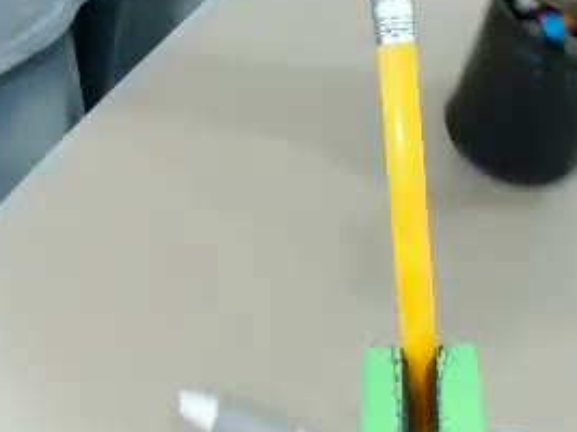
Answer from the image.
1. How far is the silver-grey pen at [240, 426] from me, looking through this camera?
approximately 30.8 centimetres
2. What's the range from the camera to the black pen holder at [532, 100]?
approximately 33.7 centimetres
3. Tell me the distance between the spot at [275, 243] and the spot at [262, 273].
approximately 1.7 centimetres
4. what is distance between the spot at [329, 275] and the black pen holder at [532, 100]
approximately 12.2 centimetres
